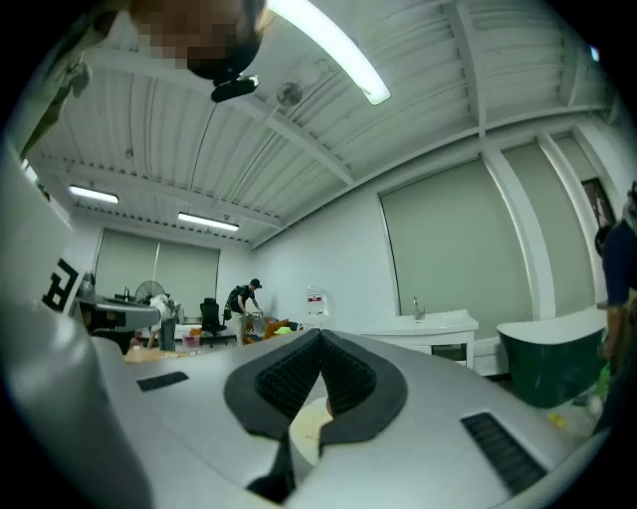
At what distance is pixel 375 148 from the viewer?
1.617 meters

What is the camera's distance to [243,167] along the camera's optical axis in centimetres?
174.2

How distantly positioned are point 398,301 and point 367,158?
1907 mm

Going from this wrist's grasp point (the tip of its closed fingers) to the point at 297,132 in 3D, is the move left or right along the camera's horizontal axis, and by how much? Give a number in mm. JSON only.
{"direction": "left", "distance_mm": 237}

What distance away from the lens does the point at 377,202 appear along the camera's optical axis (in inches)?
77.35

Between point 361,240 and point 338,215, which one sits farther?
point 338,215

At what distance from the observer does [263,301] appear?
357.3 cm

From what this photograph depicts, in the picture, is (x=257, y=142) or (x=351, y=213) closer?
(x=257, y=142)

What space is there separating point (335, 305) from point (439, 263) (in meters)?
1.471

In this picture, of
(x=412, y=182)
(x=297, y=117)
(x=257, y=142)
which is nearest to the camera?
(x=297, y=117)

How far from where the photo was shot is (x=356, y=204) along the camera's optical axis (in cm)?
217.0

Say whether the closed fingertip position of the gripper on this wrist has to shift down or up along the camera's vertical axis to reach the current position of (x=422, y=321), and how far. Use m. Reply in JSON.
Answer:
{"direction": "down", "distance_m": 0.583}

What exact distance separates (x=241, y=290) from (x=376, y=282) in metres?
2.670

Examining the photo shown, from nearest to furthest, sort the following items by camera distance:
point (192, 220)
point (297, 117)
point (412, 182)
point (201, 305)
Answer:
1. point (297, 117)
2. point (412, 182)
3. point (192, 220)
4. point (201, 305)

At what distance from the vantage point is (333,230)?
93.90 inches

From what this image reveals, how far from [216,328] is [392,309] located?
3.731 meters

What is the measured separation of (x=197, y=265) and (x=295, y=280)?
282.9 cm

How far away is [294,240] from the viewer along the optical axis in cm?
305.9

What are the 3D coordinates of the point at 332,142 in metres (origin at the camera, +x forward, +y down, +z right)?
(1.548, -1.371, 0.139)

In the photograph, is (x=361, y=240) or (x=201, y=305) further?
(x=201, y=305)

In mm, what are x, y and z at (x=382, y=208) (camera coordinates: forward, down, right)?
(1990, -685, 871)

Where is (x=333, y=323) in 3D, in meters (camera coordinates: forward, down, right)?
(2.121, 1.002, 0.188)

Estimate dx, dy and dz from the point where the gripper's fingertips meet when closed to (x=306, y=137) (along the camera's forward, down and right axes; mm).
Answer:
(1238, -1316, -155)

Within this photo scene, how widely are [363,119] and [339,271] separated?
77.09 inches

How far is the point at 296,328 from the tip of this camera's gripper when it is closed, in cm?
277.3

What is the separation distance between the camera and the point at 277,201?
101.05 inches

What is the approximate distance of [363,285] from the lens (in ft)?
6.298
